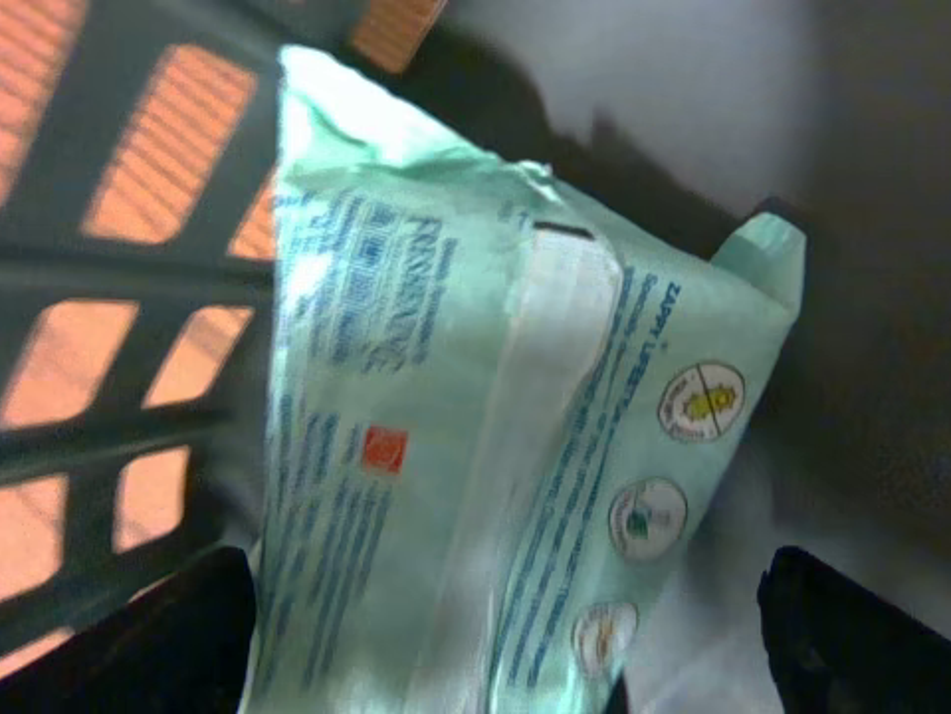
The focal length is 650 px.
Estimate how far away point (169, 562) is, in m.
0.136
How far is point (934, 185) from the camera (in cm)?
9.6
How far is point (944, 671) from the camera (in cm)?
6.2
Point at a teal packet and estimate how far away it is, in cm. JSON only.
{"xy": [526, 357], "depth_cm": 8.4}
